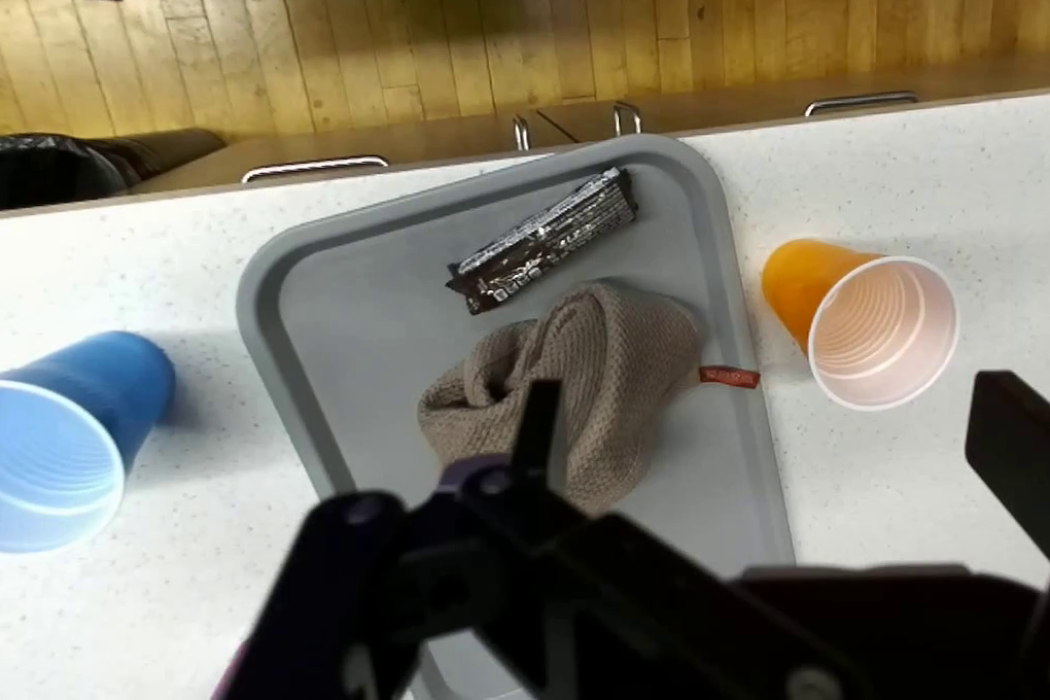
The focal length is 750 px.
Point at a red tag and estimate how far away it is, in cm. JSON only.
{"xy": [718, 374], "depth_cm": 52.5}
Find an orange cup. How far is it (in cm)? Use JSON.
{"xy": [864, 305], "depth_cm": 48.3}
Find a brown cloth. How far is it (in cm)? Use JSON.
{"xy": [613, 343], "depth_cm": 43.8}
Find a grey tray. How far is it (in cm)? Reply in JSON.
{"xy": [356, 322], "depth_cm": 47.0}
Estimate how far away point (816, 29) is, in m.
1.324
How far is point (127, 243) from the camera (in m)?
0.431
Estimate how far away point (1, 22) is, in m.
1.101
